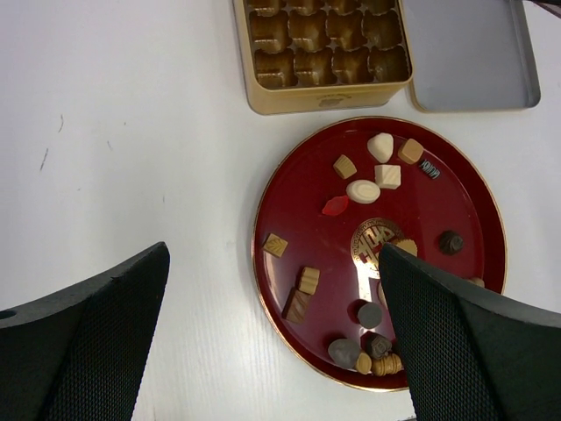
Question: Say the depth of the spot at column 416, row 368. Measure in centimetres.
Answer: 11.1 centimetres

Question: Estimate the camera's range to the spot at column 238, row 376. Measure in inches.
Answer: 14.0 inches

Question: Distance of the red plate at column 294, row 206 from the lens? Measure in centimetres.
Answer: 38.5 centimetres

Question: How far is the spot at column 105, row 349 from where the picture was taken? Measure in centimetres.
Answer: 9.5 centimetres

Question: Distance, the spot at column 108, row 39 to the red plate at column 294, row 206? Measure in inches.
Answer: 10.9 inches

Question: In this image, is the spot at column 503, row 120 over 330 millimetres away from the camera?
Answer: yes

